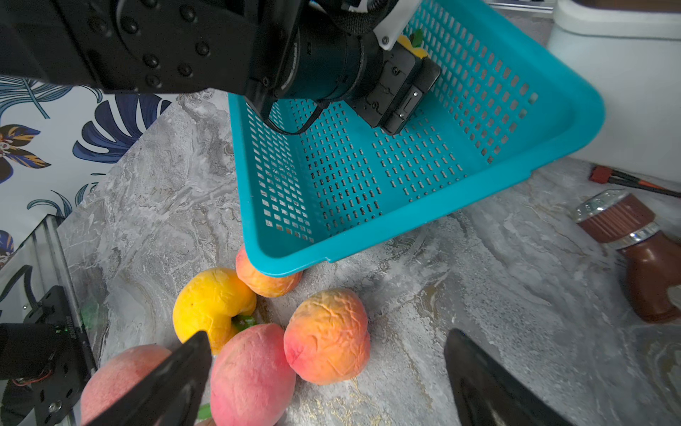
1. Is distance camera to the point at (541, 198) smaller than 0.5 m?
yes
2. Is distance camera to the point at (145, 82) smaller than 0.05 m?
no
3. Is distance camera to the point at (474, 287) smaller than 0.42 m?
yes
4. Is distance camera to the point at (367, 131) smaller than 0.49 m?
yes
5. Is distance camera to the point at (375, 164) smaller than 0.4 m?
yes
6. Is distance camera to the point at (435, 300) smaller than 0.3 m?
yes
